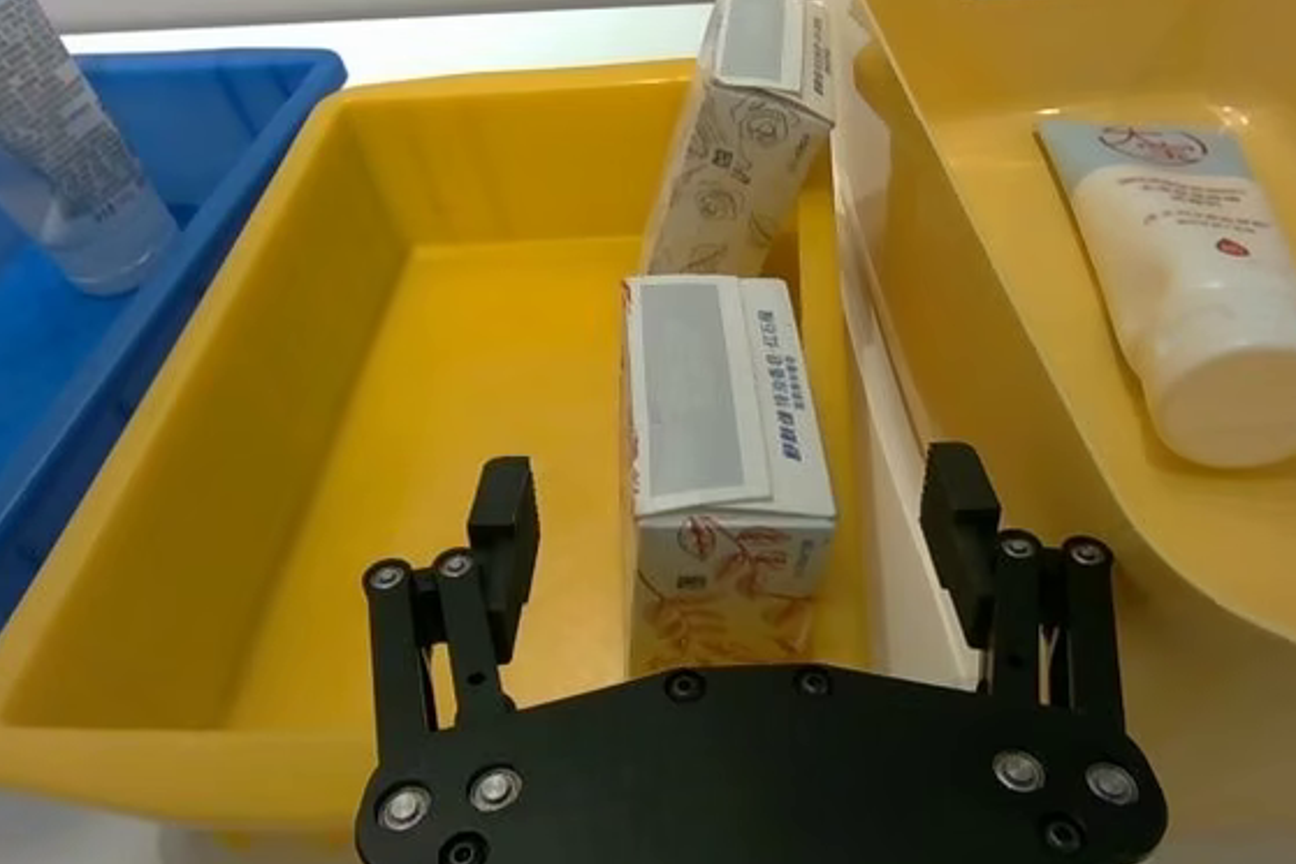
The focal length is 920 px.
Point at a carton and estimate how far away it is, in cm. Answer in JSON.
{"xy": [729, 485], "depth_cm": 14.6}
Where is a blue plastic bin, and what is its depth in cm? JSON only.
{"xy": [54, 362], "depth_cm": 32.8}
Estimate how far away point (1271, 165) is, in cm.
32.6
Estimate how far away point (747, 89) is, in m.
0.229
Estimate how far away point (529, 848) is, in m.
0.098
